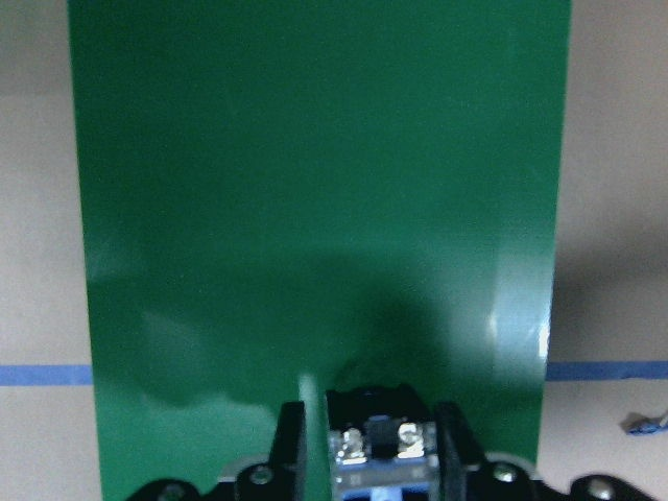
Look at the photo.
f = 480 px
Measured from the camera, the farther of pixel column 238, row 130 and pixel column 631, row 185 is pixel column 631, row 185.
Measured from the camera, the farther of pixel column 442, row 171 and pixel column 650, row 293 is pixel column 650, row 293.
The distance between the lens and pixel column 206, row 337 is 155 millimeters.
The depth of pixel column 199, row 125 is 146 millimeters.
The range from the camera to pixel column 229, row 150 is 147 millimeters.
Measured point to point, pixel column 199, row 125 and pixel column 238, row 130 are 12 millimeters apart.
